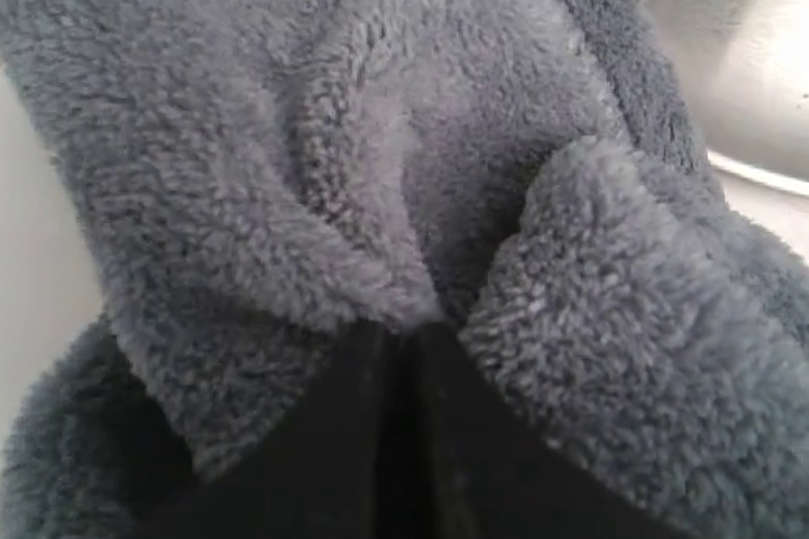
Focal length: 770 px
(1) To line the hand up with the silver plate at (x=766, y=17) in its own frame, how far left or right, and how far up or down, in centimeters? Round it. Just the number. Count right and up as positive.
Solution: 9, 5
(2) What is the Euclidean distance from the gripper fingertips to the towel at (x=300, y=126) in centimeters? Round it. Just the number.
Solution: 5
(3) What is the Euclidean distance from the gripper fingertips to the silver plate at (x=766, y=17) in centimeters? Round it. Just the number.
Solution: 13
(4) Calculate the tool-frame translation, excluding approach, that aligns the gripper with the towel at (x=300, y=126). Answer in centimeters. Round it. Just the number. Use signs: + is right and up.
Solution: -2, 4
